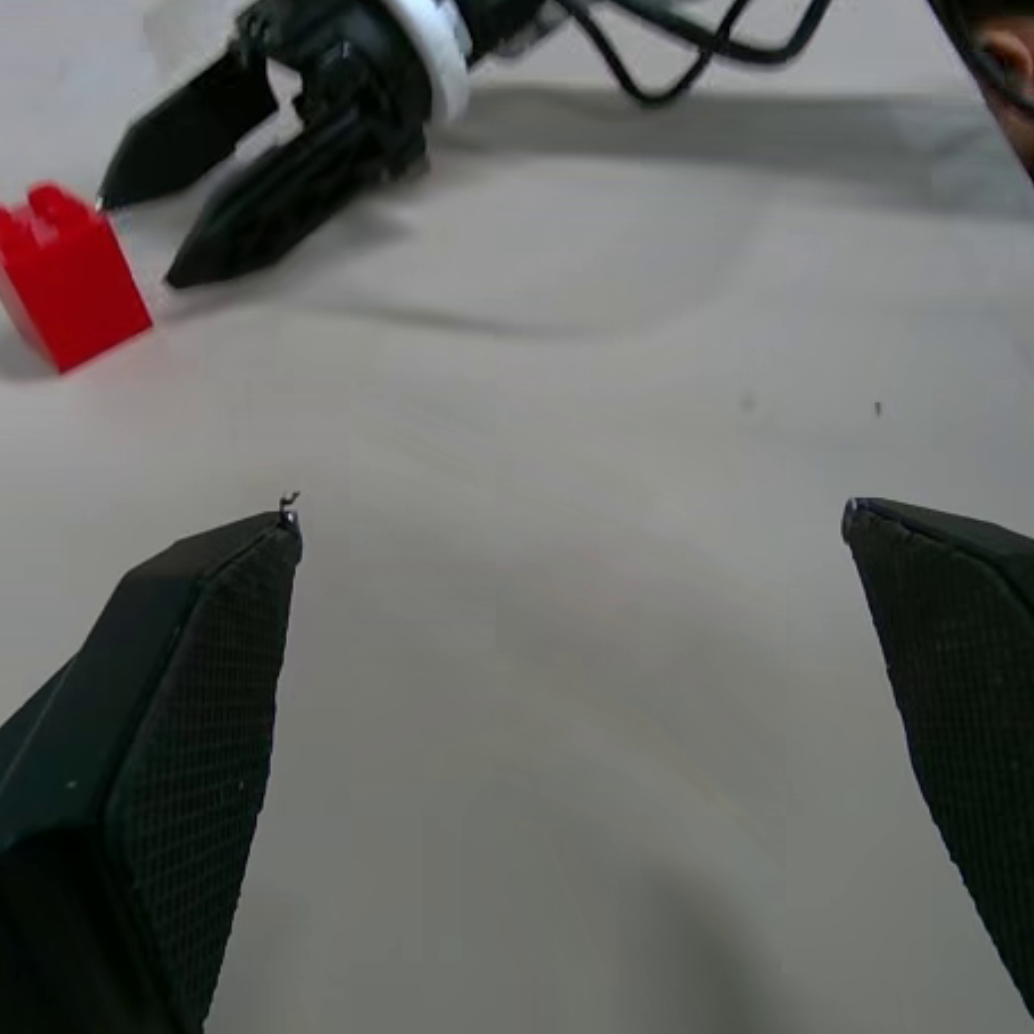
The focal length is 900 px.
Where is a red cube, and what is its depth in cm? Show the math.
Pixel: (48, 251)
Opposite edges: (24, 205), (100, 350)
Span in pixels = √((100 − 24)² + (350 − 205)²) = 164 px
Real span ≈ 4.4 cm
Distance from the camera = focal length × real span ÷ span in pixels = 900 × 4.4 ÷ 164 = 24.1 cm
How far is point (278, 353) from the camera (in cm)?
25.3
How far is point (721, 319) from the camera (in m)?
0.244
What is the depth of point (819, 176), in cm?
29.8
